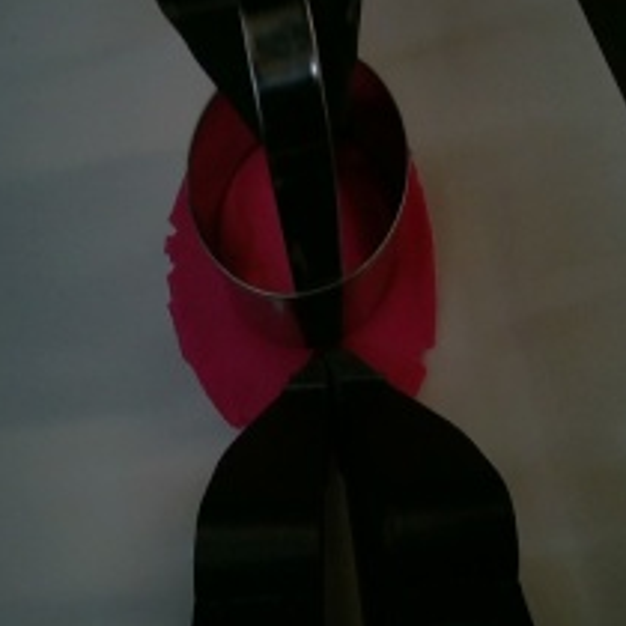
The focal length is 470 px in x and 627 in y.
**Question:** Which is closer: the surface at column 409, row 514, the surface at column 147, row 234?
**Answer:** The surface at column 409, row 514.

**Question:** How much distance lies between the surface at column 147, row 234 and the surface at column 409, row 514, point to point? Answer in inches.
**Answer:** 5.2 in.

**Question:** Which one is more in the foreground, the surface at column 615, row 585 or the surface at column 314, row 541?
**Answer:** The surface at column 314, row 541.

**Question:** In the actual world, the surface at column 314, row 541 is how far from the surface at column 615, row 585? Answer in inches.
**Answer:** 4.2 in.

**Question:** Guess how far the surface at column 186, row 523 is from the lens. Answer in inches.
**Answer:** 5.7 in.

